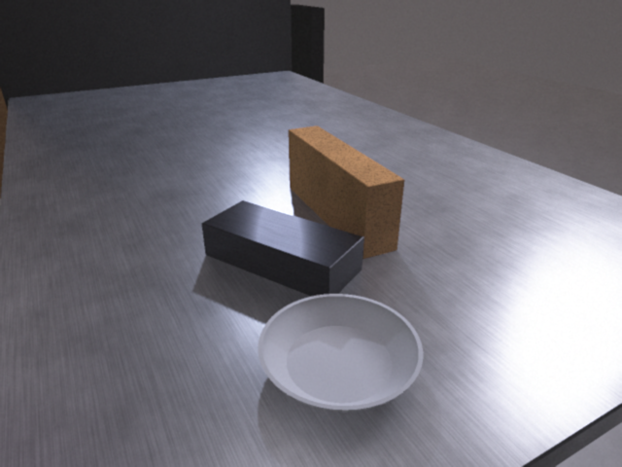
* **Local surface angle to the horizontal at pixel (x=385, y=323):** 44°
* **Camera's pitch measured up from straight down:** 61°
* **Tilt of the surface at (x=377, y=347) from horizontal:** 1°
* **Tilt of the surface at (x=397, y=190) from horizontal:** 90°
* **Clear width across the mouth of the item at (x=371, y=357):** 129 millimeters
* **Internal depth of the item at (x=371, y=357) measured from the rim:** 20 millimeters
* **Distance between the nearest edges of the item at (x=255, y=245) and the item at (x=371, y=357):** 15 millimeters
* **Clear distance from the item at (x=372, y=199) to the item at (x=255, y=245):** 21 millimeters
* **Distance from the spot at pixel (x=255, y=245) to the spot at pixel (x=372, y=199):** 137 millimeters
